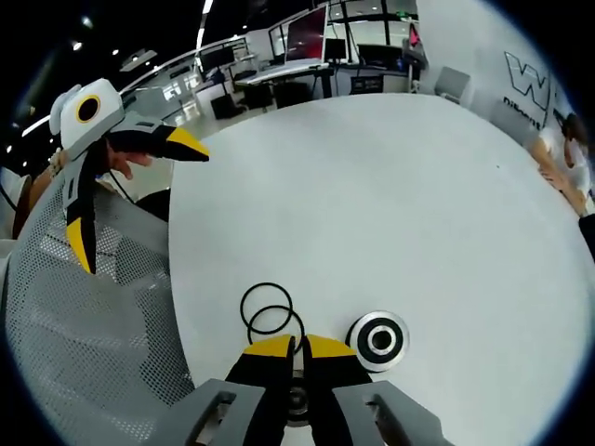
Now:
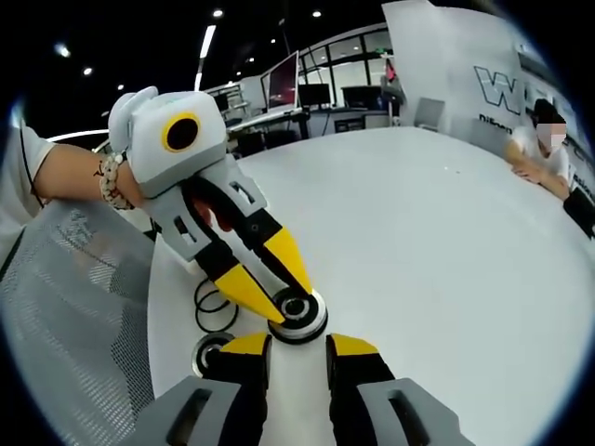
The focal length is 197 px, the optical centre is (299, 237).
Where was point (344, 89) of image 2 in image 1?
[360, 46]
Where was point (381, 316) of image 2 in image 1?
[445, 335]
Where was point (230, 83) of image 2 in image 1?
[235, 36]
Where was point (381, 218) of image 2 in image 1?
[440, 216]
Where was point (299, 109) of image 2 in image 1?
[326, 64]
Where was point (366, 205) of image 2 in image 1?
[423, 196]
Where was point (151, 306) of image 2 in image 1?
[179, 320]
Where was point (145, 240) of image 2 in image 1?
[155, 222]
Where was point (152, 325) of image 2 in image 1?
[188, 347]
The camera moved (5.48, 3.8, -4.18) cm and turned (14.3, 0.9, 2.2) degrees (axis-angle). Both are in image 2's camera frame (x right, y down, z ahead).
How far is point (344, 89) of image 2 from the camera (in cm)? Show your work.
Match in image 1: (360, 46)
Lens distortion: too large to triangulate
Depth ≈ 259.6 cm
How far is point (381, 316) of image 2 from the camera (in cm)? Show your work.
Match in image 1: (445, 335)
Lens distortion: too large to triangulate
Depth ≈ 13.1 cm
